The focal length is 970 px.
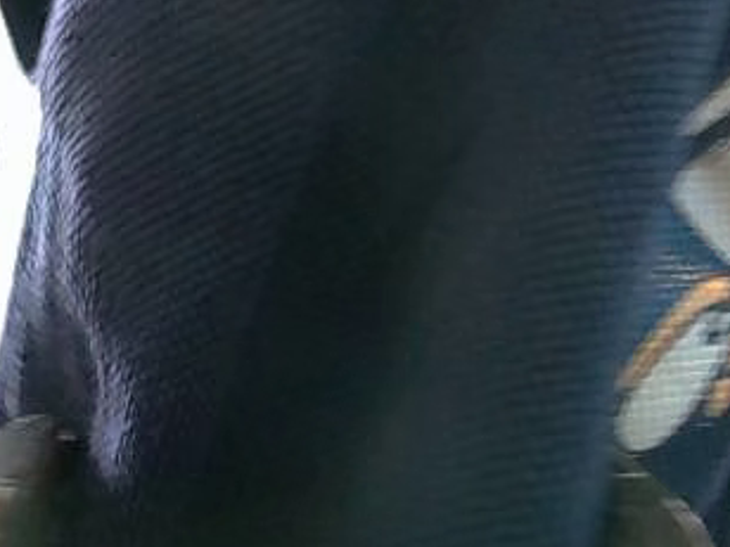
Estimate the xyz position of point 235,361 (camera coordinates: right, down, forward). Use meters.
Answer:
(-0.013, 0.009, 0.094)

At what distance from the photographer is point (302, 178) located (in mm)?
93

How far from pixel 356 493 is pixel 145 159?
3.7 cm

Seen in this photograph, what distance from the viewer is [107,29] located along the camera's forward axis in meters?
0.083

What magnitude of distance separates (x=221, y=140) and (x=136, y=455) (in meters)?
0.031

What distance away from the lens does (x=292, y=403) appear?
0.312 feet

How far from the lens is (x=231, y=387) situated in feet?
0.302

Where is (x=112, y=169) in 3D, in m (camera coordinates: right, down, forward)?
(-0.022, -0.009, 0.082)

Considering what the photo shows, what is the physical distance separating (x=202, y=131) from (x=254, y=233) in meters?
0.011

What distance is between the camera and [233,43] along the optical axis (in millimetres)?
91

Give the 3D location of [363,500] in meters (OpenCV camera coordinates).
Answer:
(0.000, 0.021, 0.090)

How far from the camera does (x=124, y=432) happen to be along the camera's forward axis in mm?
89

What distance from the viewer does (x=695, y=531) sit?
0.085 m

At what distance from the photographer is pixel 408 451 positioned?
100 mm

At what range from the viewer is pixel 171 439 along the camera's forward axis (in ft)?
0.292

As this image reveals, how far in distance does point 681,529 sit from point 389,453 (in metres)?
0.028
